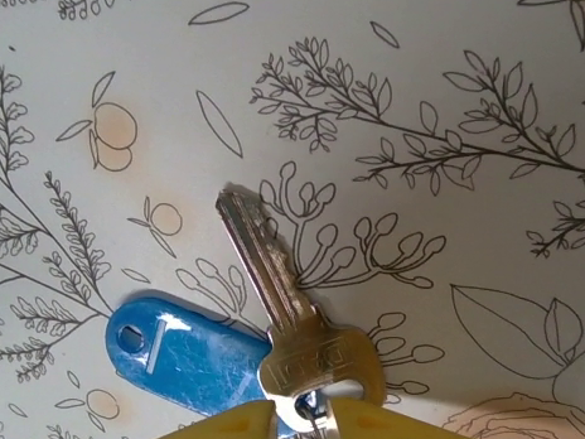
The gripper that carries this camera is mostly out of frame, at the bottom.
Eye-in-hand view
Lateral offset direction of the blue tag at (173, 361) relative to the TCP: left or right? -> Left
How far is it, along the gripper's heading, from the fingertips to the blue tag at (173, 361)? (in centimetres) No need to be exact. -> 2cm
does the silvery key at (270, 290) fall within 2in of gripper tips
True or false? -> True
